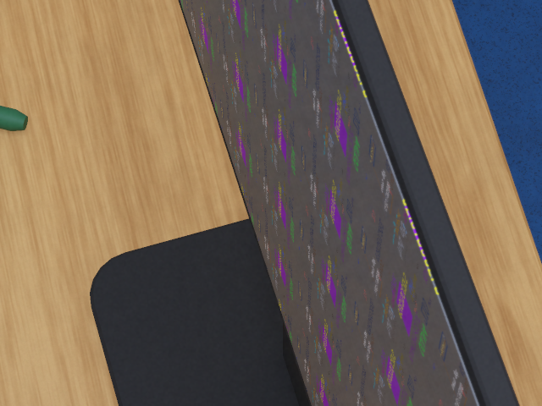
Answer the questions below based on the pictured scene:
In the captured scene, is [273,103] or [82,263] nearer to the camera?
[273,103]

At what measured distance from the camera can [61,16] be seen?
110.5cm

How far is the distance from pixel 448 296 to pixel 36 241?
1.925 feet

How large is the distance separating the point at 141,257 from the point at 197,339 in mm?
57

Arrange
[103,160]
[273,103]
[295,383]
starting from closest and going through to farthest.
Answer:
[273,103] → [295,383] → [103,160]

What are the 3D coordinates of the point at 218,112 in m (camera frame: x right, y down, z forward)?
(-0.025, -0.043, 0.897)

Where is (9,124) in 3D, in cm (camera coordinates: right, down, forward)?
(-14.7, -4.4, 106.4)

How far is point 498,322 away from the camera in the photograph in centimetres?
102.3

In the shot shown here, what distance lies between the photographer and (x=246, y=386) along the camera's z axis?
997mm

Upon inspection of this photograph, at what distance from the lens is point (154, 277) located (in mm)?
1024

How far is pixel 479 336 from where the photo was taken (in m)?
0.479

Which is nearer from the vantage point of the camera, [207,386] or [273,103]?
[273,103]

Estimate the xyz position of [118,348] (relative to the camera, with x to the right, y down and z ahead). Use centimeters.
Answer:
(-8.1, 7.7, 100.7)

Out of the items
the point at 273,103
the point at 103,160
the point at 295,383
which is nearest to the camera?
the point at 273,103

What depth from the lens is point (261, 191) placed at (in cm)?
81.4

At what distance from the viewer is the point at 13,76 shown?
1.088 meters

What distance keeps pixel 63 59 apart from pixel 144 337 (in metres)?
0.183

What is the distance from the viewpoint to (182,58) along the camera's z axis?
3.586 ft

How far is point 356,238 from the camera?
0.598m

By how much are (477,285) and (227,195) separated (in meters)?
0.147

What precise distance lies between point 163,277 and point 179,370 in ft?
0.178

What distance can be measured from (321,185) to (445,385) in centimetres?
13.9
